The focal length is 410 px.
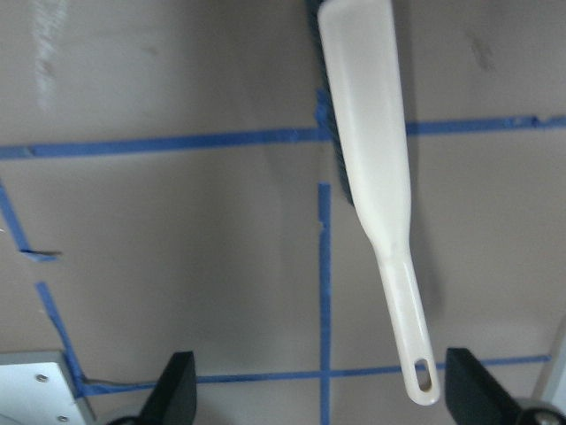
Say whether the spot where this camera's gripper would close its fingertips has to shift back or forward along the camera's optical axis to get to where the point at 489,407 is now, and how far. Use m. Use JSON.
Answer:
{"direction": "back", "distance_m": 0.046}

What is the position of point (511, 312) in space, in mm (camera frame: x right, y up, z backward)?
(213, -93, -386)

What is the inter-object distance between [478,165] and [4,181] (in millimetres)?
350

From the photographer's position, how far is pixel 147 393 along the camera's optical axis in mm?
411

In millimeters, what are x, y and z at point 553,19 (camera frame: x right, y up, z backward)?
(173, 126, -264)

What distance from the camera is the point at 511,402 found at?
0.11 m

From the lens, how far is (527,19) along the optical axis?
0.26 meters

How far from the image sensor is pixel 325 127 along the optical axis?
0.949ft

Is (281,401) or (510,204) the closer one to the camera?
(510,204)

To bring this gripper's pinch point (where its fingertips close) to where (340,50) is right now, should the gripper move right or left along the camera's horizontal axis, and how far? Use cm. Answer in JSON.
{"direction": "right", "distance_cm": 2.1}

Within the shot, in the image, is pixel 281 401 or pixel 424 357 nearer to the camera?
pixel 424 357

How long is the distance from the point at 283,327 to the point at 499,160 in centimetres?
22.9

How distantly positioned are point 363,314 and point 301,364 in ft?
0.27

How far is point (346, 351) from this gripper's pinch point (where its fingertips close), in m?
0.25

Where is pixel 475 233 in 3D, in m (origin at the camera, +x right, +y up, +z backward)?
(0.158, -0.016, -0.341)

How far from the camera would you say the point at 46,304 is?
1.154ft

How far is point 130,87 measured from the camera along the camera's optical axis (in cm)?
26.9

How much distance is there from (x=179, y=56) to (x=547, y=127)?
0.872 feet

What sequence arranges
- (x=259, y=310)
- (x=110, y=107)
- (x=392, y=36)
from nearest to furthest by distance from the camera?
(x=392, y=36) → (x=110, y=107) → (x=259, y=310)

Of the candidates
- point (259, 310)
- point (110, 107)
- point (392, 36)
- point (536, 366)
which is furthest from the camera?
point (536, 366)

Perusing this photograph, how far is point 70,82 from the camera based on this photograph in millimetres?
266

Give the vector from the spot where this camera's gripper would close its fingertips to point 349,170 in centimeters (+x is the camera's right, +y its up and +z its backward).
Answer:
(3.0, 8.6, -10.8)

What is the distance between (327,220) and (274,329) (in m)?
0.12

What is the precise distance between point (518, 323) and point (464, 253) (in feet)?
0.36

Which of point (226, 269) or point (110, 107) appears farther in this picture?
point (226, 269)

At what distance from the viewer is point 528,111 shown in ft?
0.96

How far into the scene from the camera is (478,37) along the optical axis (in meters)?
0.27
